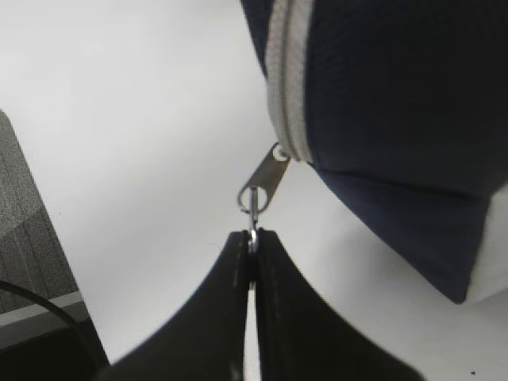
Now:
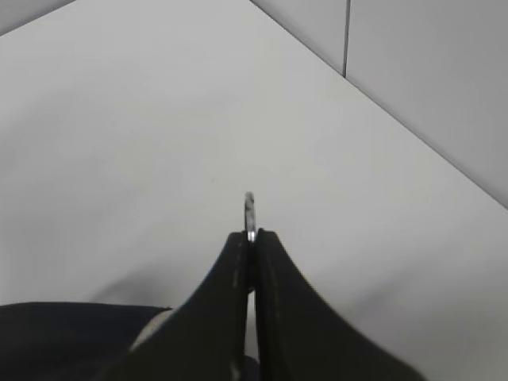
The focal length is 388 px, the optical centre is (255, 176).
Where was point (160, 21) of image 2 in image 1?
out of view
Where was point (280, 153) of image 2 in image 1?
out of view
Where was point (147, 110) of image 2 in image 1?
out of view
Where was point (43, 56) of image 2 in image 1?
out of view
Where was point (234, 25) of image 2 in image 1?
out of view
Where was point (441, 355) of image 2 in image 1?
out of view
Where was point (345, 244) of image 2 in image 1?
out of view
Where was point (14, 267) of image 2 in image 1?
out of view
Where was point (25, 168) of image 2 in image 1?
out of view
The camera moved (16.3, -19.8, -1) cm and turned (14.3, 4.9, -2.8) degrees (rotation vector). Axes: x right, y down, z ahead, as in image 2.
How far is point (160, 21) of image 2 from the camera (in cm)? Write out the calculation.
In image 1: out of view, so can't triangulate
Estimated depth ≈ 57.1 cm
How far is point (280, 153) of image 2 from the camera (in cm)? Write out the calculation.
In image 1: out of view, so can't triangulate
Estimated depth ≈ 40.1 cm
